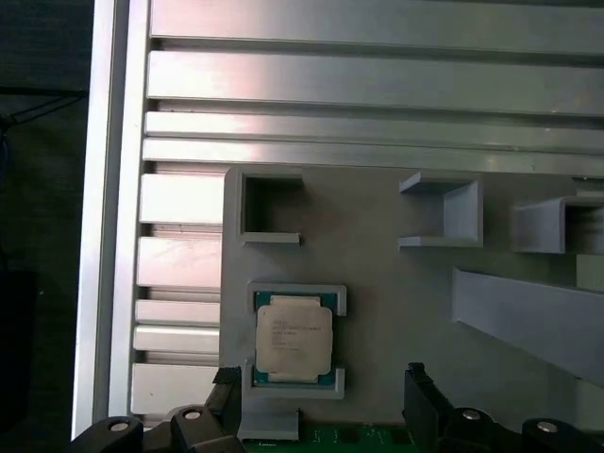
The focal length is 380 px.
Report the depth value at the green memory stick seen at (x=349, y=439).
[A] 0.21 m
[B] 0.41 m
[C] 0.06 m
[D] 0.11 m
[A]
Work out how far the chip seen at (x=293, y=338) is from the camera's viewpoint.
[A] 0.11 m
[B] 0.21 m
[B]
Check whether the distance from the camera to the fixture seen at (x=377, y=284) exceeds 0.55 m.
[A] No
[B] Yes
[A]
